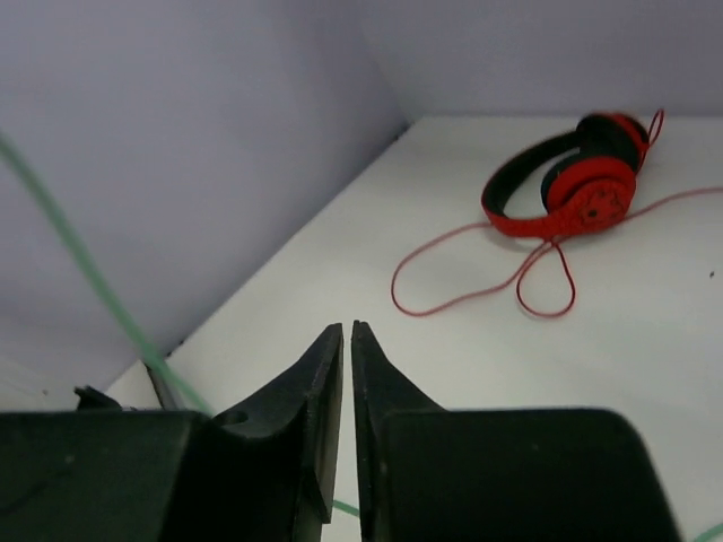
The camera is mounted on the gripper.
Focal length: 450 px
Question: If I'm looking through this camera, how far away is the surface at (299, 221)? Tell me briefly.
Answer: The depth is 91.2 cm.

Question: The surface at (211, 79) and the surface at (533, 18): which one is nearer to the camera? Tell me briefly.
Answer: Should be the surface at (533, 18).

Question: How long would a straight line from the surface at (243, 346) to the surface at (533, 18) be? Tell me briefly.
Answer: 61.8 cm or so.

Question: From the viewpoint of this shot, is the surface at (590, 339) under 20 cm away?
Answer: Nope.

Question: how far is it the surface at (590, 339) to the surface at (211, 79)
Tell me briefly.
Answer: About 70.3 cm, straight-line.

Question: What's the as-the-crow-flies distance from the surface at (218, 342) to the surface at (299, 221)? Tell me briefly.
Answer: Looks like 30.6 cm.

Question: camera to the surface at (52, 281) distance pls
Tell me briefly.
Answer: Somewhere near 70.2 cm.

